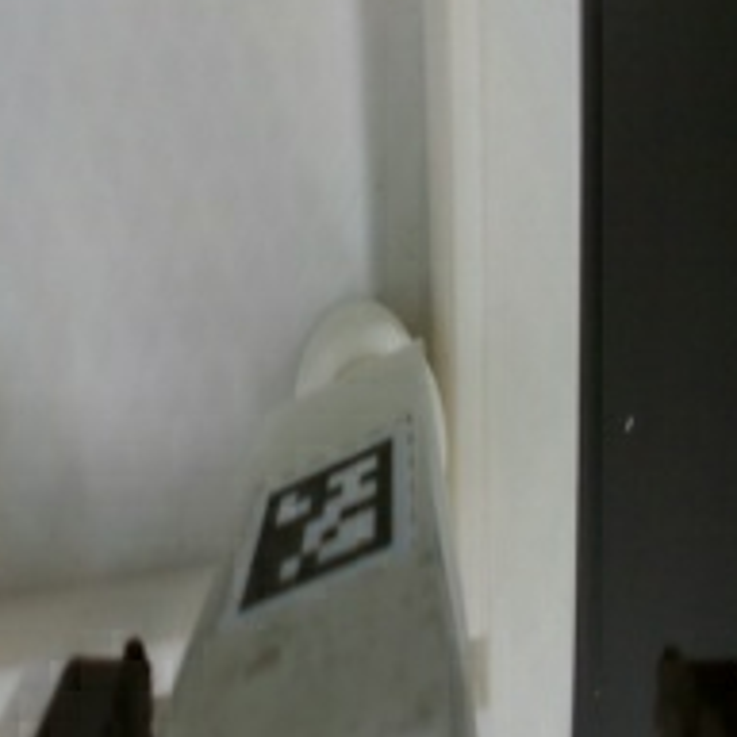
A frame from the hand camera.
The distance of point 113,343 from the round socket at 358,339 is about 0.058 metres.
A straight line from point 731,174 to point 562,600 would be 0.082 metres long.
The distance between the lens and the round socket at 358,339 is 0.137 metres.
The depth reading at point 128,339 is 0.143 metres.
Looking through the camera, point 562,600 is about 0.137 metres away.
